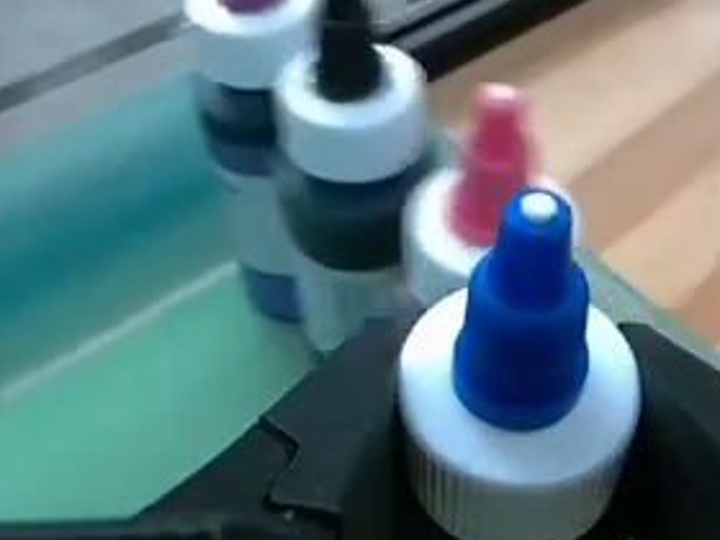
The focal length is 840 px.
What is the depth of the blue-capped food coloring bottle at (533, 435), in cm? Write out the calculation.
Actual size ≈ 2.3 cm
Endpoints: (406, 430), (630, 440)
Size in pixels = √((630 − 406)² + (440 − 430)²) = 224 px
Distance = focal length × actual size ÷ size in pixels = 840 × 2.3 ÷ 224 = 8.6 cm
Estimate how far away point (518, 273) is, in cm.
7.8
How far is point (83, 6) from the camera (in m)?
1.787
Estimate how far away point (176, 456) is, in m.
0.209
